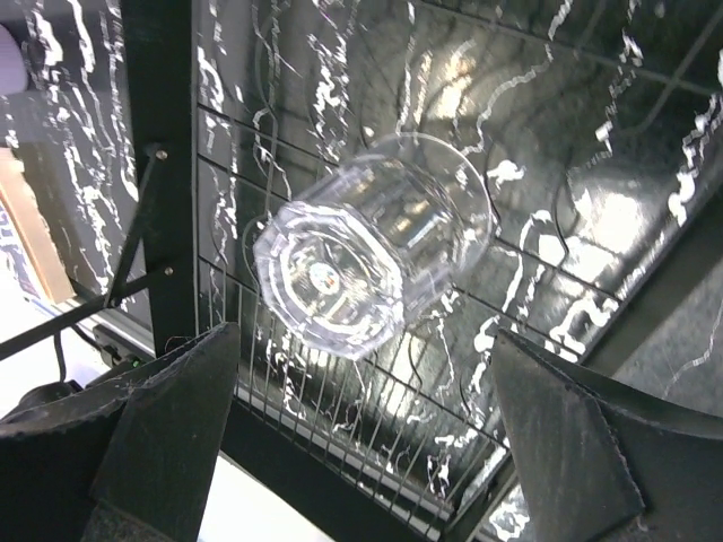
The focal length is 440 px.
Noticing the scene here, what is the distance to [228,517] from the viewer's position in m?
0.66

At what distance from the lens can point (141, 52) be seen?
24.0 centimetres

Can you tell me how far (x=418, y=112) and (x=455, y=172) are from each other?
0.124 feet

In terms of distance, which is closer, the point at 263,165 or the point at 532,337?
the point at 532,337

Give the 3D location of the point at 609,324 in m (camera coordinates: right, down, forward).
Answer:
(0.128, 0.026, 0.231)

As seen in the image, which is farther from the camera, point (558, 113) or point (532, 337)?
point (532, 337)

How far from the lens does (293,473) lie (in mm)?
396

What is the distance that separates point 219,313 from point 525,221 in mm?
302

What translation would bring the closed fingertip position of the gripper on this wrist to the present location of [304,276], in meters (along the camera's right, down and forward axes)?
(-0.023, -0.019, 0.027)

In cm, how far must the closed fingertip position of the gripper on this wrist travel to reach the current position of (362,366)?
20.9

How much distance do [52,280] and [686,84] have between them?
0.67m

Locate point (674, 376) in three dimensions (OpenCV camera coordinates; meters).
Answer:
(0.162, 0.053, 0.229)

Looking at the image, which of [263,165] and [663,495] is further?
[263,165]

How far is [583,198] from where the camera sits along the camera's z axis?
214 millimetres

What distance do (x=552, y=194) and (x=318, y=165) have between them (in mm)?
145

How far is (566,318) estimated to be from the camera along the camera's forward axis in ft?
0.81

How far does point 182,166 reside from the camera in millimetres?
301

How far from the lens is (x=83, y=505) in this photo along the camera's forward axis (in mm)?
69

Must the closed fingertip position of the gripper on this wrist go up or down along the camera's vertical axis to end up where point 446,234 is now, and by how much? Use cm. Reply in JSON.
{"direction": "up", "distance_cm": 3.7}

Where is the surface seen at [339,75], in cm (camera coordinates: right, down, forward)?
(-1.5, -11.5, 25.2)

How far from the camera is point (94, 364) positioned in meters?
0.64

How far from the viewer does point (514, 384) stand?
123mm

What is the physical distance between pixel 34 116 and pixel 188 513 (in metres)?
0.50

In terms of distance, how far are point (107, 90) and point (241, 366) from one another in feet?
0.90

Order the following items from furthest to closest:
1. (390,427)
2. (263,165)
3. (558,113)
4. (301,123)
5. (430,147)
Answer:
(390,427)
(263,165)
(301,123)
(430,147)
(558,113)

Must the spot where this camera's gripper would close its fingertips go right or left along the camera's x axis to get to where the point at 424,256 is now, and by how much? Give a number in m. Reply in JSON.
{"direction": "right", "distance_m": 0.024}

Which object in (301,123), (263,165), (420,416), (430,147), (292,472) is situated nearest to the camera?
(430,147)
